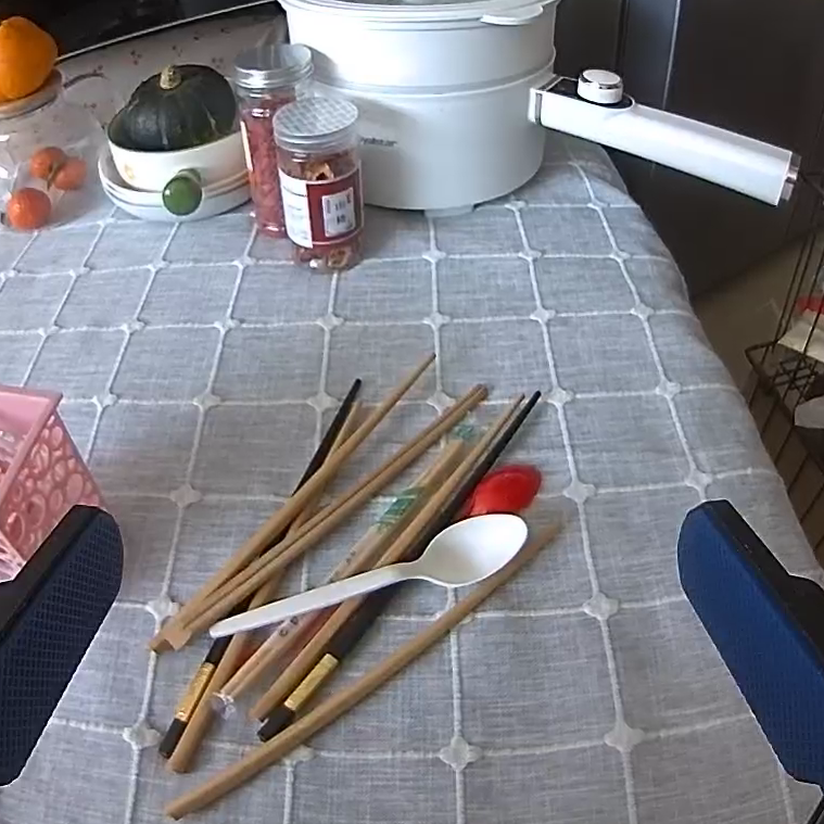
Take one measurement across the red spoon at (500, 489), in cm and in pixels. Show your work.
True span ≈ 3.8 cm
Edges: (472, 492), (540, 486)
Span in pixels = √((540 − 472)² + (492 − 486)²) = 68 px
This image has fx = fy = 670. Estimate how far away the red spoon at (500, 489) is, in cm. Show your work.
Depth = focal length × true span ÷ span in pixels = 670 × 3.8 ÷ 68 = 37.4 cm
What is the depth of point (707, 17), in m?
0.57
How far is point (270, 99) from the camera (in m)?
0.45
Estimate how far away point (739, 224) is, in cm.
84.2
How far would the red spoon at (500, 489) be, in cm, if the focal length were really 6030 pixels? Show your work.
Depth = focal length × true span ÷ span in pixels = 6030 × 3.8 ÷ 68 = 337.0 cm
